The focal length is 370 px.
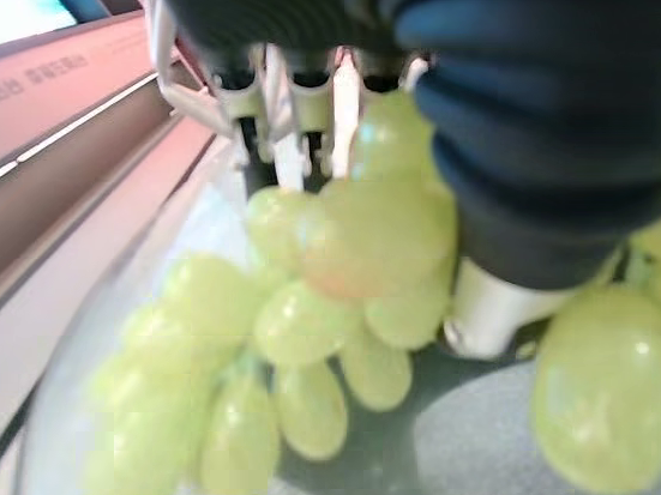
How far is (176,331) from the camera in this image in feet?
0.288

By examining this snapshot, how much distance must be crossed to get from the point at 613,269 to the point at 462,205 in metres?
0.039

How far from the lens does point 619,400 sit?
0.197ft

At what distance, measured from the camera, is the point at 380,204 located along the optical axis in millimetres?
63

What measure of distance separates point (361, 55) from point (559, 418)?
0.283ft

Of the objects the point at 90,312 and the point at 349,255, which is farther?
the point at 90,312

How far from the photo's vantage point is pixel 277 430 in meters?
0.090

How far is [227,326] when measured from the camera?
89mm

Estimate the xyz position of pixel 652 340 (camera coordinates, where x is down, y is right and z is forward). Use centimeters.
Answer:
(1.6, 5.5, 6.0)

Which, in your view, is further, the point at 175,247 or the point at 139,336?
the point at 175,247

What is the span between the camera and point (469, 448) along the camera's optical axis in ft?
0.262

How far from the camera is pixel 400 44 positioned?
0.064 meters

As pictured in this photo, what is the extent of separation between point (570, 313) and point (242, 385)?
72mm

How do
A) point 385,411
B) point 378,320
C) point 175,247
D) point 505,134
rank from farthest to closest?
point 175,247, point 385,411, point 378,320, point 505,134

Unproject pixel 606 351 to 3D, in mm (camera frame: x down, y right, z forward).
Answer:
(18, 48, 62)

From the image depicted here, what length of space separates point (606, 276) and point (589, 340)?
1.4 cm

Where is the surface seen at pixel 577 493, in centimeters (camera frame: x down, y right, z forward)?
(5.1, 5.1, 7.2)

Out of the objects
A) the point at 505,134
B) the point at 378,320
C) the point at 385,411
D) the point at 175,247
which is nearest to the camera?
the point at 505,134

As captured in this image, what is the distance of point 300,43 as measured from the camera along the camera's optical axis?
70mm

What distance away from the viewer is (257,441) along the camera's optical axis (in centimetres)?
8.6

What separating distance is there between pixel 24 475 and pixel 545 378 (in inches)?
9.34

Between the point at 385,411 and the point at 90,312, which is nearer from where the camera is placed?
the point at 385,411

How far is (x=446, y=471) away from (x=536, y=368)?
1.22 inches
